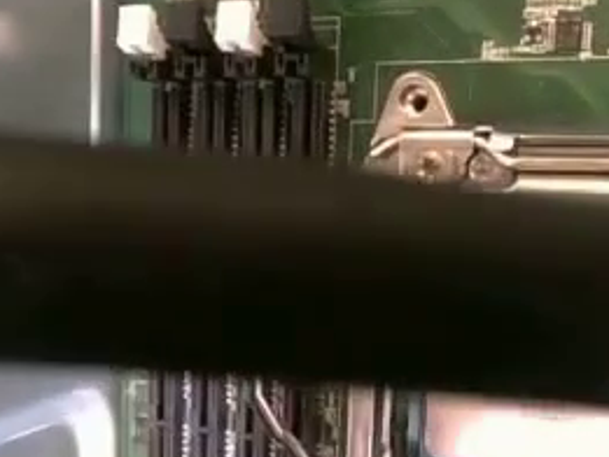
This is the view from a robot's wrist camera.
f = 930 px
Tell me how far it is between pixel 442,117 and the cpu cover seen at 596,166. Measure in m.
0.029 meters.
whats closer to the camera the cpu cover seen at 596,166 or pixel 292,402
The cpu cover seen at 596,166.
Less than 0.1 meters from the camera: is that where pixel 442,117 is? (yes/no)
No.
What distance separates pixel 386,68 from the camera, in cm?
17.7 centimeters.
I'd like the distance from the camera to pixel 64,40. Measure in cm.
18.4 centimeters.
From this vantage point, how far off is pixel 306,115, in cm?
17.9 centimeters.
